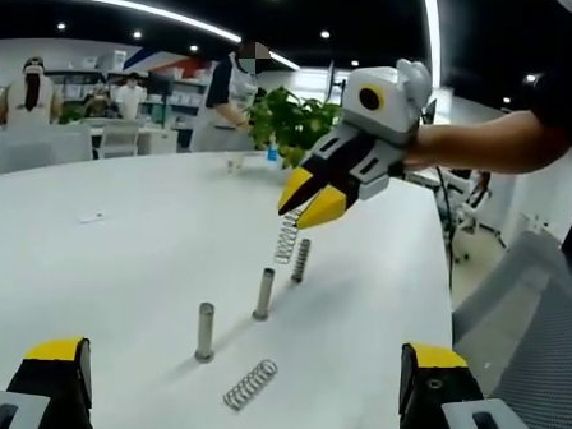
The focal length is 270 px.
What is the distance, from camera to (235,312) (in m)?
0.27

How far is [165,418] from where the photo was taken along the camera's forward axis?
0.441 feet

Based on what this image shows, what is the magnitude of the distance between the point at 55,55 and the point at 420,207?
220.67 inches

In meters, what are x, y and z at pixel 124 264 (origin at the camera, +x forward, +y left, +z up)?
(0.300, 0.208, -0.066)

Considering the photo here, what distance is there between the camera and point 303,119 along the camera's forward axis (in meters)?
0.84

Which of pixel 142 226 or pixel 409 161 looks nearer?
pixel 409 161

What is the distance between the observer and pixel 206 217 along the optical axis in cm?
51.1

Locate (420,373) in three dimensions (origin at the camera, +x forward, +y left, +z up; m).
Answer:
(0.078, -0.052, -0.057)

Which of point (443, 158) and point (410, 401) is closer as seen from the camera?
point (410, 401)

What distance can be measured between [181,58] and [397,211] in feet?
19.00

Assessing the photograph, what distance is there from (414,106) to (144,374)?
33.0cm

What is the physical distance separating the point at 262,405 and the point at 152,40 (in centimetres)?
600.6

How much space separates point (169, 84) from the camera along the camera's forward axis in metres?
3.47

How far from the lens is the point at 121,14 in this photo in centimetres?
315.7

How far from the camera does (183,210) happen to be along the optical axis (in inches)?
20.85

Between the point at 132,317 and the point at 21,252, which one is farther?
the point at 21,252

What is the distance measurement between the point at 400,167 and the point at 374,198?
75.9 centimetres

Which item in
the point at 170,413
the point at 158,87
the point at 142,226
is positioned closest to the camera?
the point at 170,413

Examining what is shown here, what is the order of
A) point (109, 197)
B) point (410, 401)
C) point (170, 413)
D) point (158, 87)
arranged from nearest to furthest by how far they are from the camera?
point (410, 401)
point (170, 413)
point (109, 197)
point (158, 87)

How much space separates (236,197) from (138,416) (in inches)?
23.10

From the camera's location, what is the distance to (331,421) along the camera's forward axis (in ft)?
0.52

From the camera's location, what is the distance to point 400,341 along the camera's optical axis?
260 millimetres

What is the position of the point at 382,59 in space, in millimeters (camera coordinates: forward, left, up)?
(4100, -1839, 2787)
